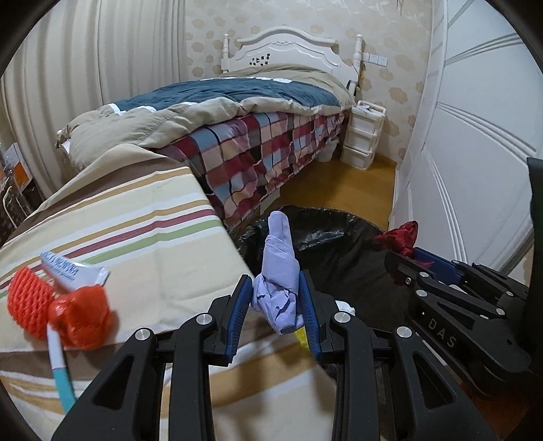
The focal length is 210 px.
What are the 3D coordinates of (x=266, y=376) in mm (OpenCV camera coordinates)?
(-4, 95, 109)

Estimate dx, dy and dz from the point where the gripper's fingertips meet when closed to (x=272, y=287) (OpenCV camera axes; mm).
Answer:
(0, -2, -21)

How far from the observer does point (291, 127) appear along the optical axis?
826 millimetres

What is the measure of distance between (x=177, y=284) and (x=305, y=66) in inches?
77.95

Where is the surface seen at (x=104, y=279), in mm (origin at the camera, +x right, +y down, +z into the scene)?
(-160, 49, 144)

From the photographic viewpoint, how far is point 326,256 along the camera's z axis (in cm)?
35.4

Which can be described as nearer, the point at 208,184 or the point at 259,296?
the point at 259,296

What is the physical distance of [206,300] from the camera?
0.480 ft

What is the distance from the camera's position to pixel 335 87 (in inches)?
50.35

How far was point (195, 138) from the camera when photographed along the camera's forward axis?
446mm

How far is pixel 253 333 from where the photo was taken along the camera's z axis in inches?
5.11

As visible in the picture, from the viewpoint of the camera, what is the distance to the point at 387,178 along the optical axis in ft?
5.294

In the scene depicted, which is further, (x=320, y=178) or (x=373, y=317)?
(x=320, y=178)

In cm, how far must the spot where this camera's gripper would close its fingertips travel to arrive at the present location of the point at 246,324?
3.8

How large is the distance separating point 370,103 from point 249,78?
1.065 metres

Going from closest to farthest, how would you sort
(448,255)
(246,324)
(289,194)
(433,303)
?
(433,303) < (246,324) < (448,255) < (289,194)

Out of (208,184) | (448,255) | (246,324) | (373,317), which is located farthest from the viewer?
(208,184)

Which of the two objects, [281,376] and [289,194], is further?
[289,194]

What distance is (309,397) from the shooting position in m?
0.098

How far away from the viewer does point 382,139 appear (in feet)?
5.511

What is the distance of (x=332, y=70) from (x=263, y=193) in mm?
1575

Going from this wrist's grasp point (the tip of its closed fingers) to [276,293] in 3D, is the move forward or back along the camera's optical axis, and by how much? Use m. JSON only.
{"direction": "back", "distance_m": 0.024}

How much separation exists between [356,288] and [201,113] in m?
0.502

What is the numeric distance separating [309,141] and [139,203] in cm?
99.7

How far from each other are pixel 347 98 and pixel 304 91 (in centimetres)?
60.2

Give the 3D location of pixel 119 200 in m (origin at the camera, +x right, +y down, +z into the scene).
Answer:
(-0.210, -0.038, 0.228)

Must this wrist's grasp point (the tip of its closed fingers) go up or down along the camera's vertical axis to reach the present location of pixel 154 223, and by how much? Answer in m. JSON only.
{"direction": "up", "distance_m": 0.039}
